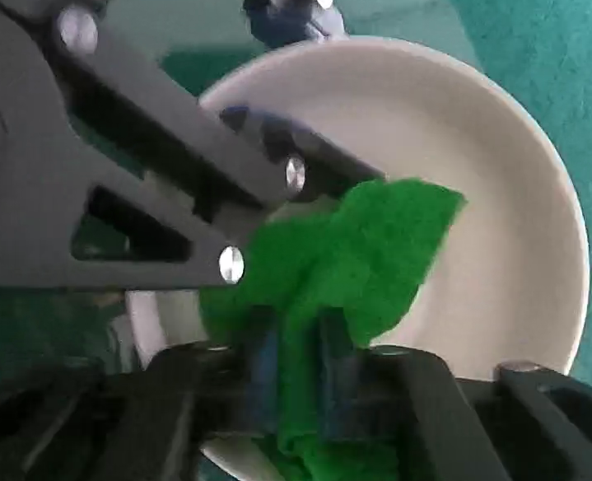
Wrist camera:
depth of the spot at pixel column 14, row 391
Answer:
3.1 in.
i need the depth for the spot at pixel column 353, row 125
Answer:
6.0 in.
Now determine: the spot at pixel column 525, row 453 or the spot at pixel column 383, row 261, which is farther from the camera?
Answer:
The spot at pixel column 383, row 261.
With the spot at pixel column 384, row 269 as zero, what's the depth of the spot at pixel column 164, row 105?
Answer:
-1.7 in.
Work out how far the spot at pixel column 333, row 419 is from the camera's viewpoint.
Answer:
3.6 in.
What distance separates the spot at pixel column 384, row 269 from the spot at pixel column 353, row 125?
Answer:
1.5 in.
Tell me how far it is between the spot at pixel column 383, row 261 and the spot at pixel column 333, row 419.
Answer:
2.2 in.
